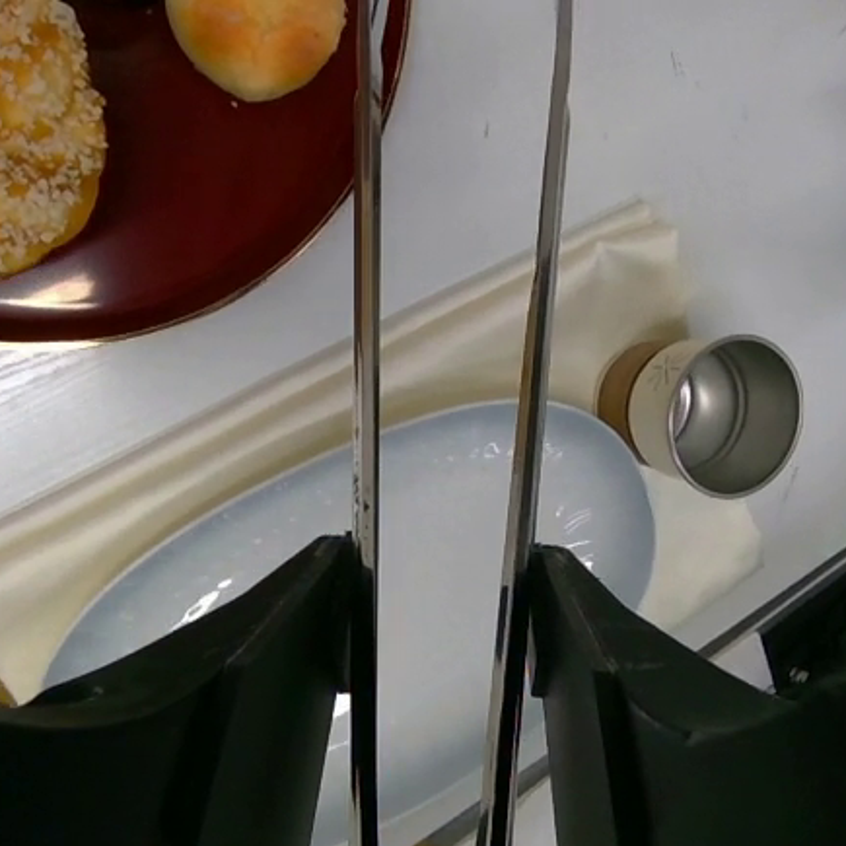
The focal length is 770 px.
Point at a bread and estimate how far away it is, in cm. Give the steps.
Position in the image: (259, 49)
Edge pixels: (185, 50), (333, 50)
Span in the image = 333 - 185 = 148 px
Actual span ~ 5.6 cm
Distance from the camera = focal length * actual span / span in the image = 770 * 5.6 / 148 = 29.1 cm
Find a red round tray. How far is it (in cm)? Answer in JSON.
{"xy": [220, 185], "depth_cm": 32.1}
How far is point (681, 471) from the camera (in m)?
0.35
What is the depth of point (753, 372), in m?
0.39
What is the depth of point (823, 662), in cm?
53.8
